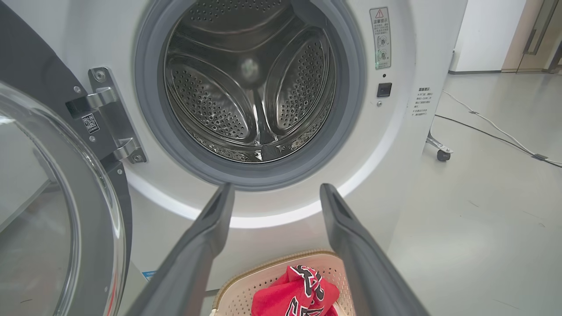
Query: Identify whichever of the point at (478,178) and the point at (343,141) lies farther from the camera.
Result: point at (478,178)
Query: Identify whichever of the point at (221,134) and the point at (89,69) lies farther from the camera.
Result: point at (221,134)
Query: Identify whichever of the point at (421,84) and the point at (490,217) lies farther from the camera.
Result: point at (490,217)
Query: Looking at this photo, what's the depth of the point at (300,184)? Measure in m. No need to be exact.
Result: 0.40
